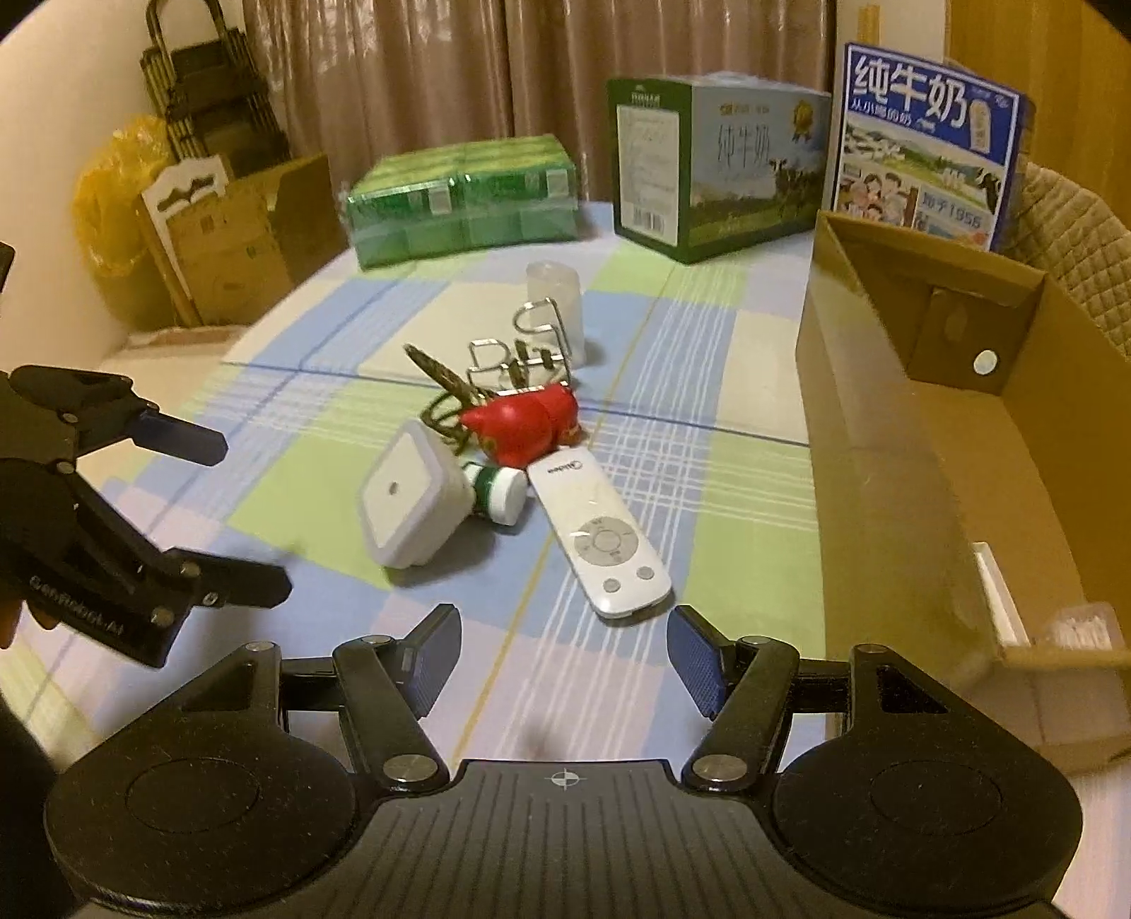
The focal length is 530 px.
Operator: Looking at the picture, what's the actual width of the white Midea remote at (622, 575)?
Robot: 0.041 meters
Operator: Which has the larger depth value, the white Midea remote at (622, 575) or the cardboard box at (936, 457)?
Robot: the white Midea remote
